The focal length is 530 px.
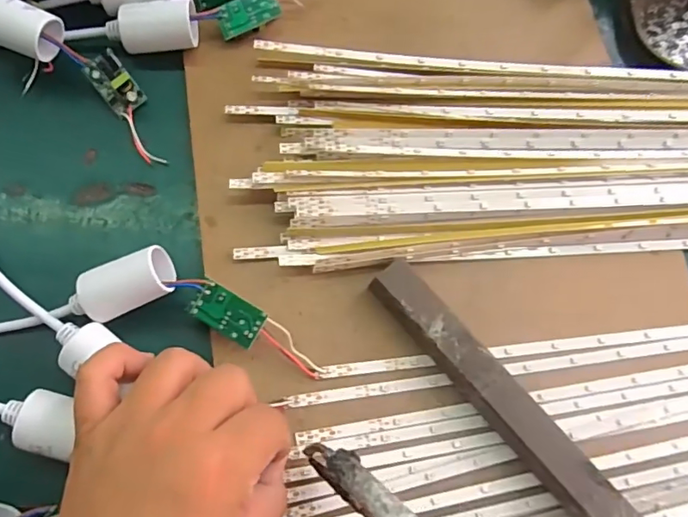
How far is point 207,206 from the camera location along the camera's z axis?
28.9 cm

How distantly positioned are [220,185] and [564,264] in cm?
19.9

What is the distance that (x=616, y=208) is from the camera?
321mm

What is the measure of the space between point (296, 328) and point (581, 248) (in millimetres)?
168

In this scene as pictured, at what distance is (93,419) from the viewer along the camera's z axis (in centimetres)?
20.7

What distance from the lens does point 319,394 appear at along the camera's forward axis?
27.3cm

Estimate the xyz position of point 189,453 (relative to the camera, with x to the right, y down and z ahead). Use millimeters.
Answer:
(-58, 72, 188)

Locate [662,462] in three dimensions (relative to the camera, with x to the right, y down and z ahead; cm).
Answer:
(15.3, 10.0, 29.5)

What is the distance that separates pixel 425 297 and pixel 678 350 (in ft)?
0.455

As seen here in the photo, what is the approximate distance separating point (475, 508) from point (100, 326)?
8.00 inches

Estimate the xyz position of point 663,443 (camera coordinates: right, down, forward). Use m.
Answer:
(0.155, 0.092, 0.300)

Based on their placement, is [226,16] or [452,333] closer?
[452,333]

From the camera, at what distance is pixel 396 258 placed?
28.9 cm

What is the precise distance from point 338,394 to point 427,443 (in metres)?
0.049

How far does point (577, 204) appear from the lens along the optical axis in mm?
315

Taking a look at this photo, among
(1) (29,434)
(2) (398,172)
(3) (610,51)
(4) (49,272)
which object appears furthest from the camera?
(3) (610,51)

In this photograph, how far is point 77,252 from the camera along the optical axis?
10.57 inches

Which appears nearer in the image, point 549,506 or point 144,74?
point 549,506

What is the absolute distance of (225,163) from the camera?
0.298m

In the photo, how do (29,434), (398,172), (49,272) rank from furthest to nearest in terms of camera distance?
(398,172) > (49,272) > (29,434)

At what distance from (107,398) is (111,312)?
54 millimetres

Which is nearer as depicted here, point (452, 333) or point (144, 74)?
point (452, 333)

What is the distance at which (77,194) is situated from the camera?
281 mm
